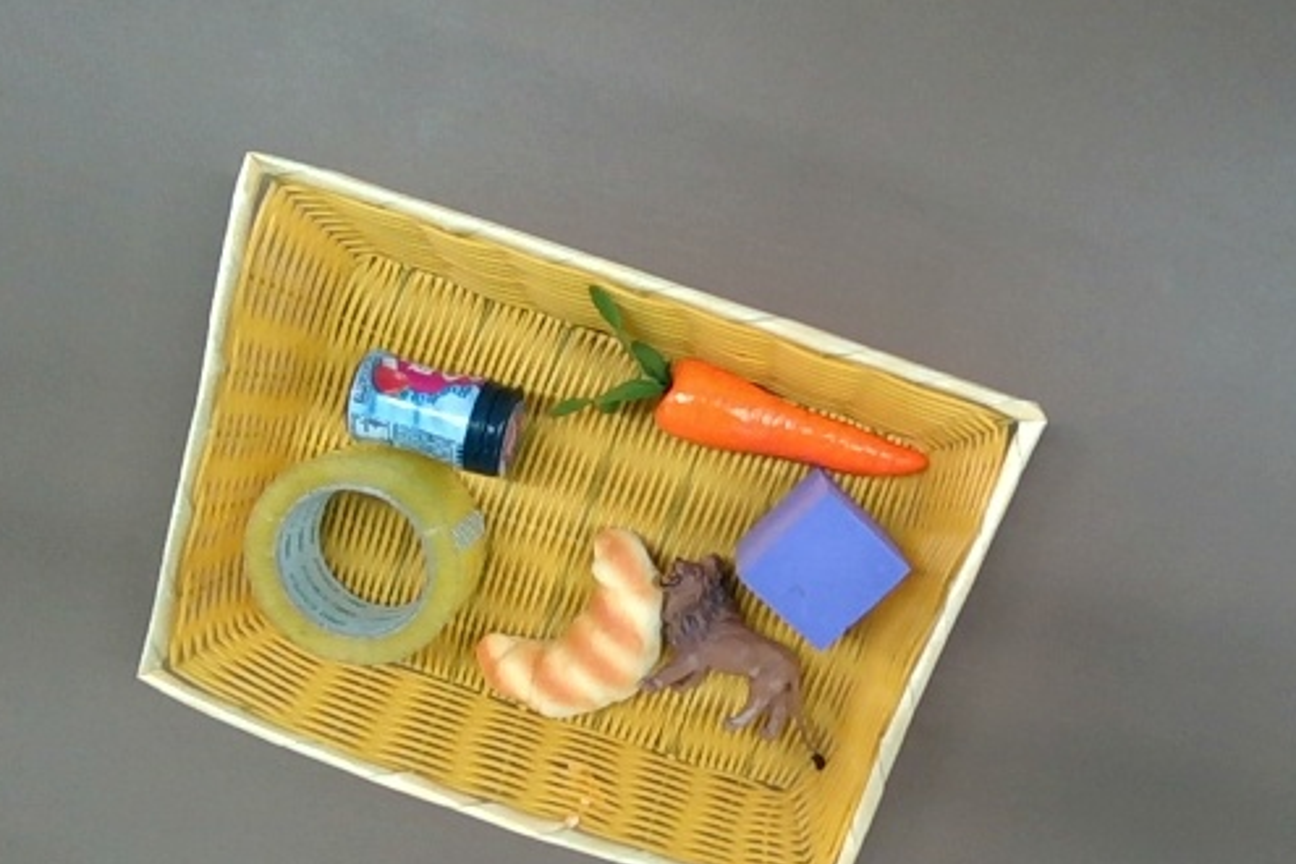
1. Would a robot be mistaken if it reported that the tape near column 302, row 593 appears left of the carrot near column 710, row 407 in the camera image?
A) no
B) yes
A
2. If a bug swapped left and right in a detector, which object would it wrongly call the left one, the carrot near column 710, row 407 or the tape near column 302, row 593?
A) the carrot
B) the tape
A
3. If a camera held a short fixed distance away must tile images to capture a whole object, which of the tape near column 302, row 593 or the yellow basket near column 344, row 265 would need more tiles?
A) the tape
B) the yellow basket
B
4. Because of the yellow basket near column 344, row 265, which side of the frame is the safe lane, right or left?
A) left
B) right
B
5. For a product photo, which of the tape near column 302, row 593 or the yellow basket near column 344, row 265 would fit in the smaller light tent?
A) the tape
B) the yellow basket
A
